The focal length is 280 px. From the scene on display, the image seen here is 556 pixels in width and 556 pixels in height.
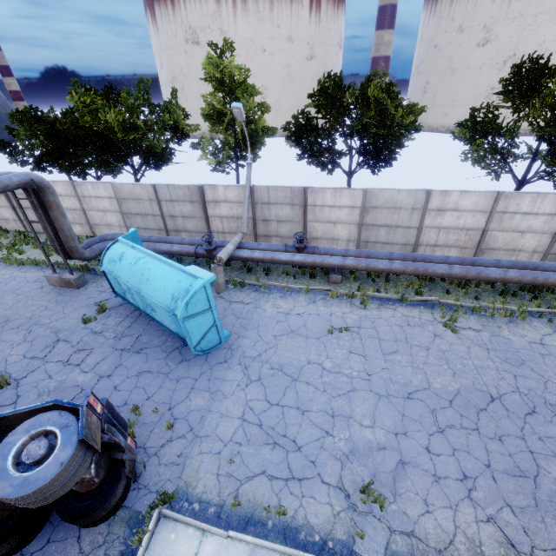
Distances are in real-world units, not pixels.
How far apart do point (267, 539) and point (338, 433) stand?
2749 millimetres

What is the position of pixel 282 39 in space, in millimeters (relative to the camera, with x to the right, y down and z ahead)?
(1096, -54712, 63781)

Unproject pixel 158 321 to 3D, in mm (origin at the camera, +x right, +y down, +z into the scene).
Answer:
(-4404, 1618, 10250)

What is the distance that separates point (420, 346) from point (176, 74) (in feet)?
285

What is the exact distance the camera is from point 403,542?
17.8ft

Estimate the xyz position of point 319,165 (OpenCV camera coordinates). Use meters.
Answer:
(2.65, -7.21, 17.83)

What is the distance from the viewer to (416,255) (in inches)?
503

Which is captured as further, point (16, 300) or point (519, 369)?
point (16, 300)

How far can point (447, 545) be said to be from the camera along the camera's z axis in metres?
5.38

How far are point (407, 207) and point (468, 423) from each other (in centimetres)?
970

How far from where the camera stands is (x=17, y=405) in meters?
8.27

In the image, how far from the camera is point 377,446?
695cm

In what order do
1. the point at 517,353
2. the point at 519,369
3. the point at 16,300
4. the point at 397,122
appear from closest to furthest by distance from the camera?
1. the point at 519,369
2. the point at 517,353
3. the point at 16,300
4. the point at 397,122

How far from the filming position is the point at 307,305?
39.1 feet

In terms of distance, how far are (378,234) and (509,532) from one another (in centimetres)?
1173

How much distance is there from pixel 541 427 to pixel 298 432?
249 inches

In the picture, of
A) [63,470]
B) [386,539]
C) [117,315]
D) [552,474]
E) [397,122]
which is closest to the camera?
[63,470]

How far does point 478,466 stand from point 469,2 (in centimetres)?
8769

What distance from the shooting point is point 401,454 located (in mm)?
6781

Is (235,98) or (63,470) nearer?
(63,470)

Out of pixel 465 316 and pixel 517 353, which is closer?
pixel 517 353

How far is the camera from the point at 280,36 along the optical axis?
6331cm

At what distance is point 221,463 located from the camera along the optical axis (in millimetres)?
6742
